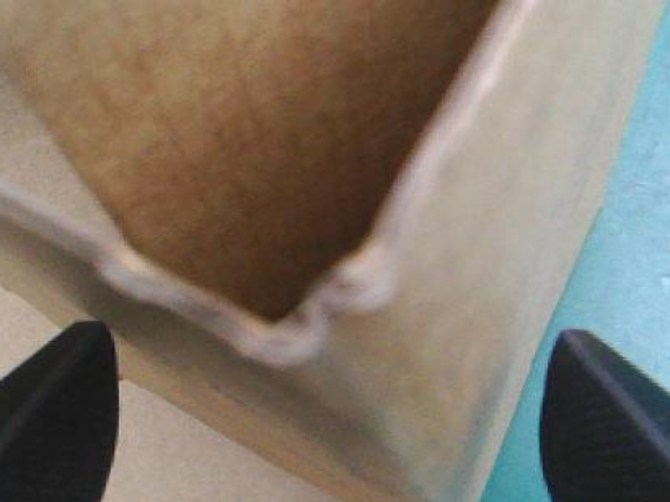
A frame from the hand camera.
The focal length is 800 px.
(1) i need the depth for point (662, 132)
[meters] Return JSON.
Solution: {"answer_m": 0.234}
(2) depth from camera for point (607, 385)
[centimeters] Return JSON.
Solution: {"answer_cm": 10.2}
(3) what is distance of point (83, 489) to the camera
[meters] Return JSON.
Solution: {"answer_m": 0.111}
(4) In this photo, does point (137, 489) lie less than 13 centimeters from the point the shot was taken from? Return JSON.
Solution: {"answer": false}
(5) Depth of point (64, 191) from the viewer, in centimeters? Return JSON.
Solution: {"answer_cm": 28.1}
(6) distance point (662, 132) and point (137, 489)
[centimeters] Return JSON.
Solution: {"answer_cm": 18.0}
